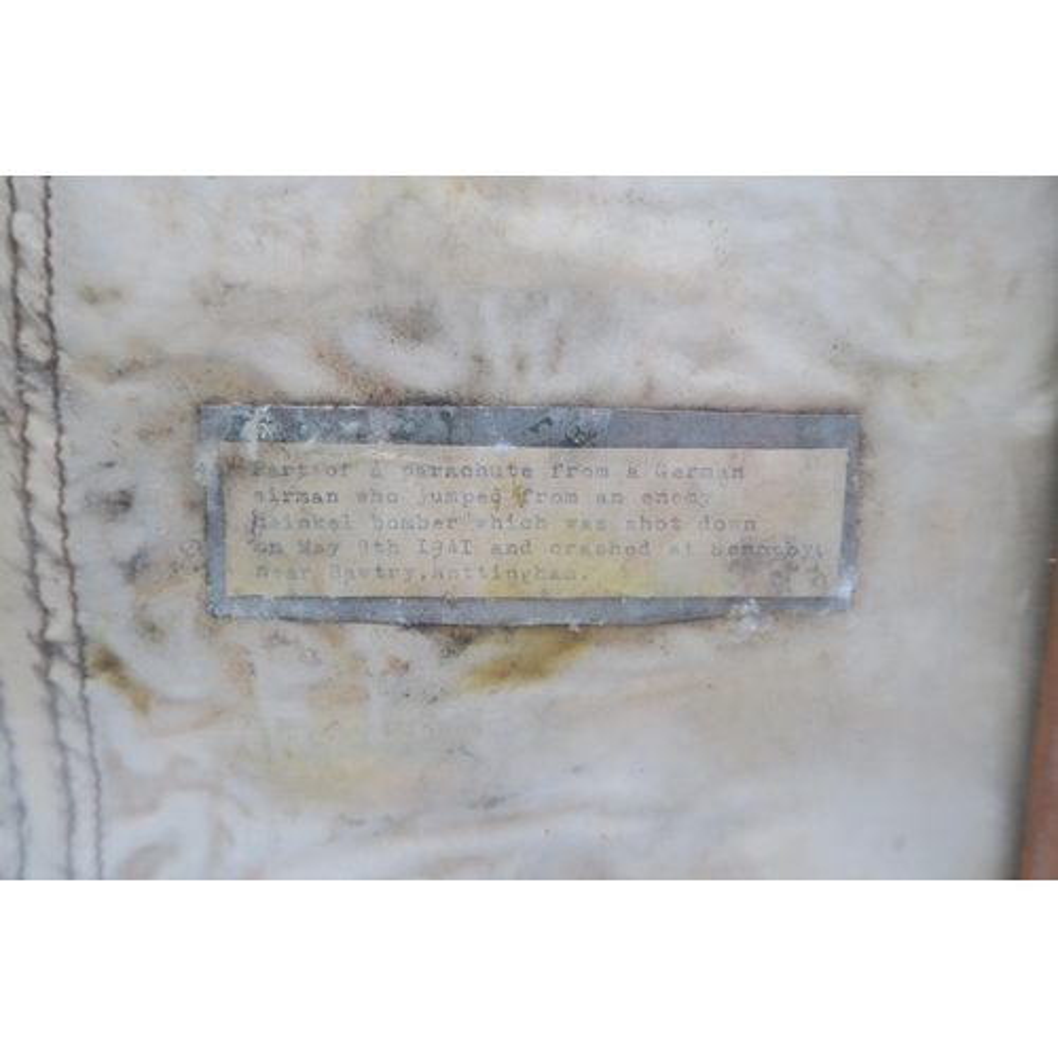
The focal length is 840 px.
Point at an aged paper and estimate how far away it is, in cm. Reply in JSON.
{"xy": [530, 523], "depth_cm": 14.6}
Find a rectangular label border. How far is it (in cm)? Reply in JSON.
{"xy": [504, 436], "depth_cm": 14.5}
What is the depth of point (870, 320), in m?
0.144
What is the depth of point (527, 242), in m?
0.142
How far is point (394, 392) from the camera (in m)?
0.145
